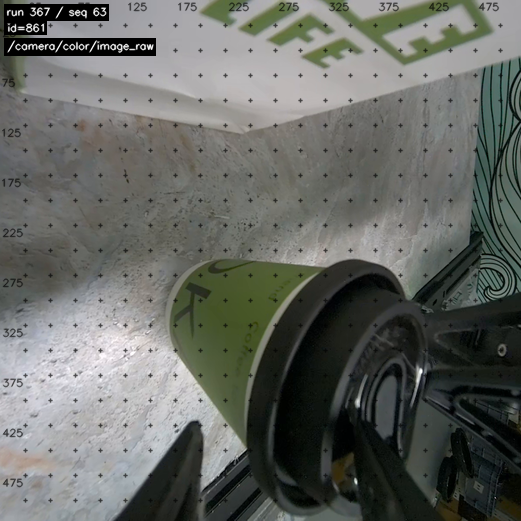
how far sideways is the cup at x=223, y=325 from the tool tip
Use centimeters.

1.8 centimetres left.

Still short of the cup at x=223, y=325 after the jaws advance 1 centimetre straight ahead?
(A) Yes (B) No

A

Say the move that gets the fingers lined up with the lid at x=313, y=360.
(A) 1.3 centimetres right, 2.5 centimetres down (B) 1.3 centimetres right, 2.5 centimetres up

B

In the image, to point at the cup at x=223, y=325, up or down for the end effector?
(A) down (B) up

B

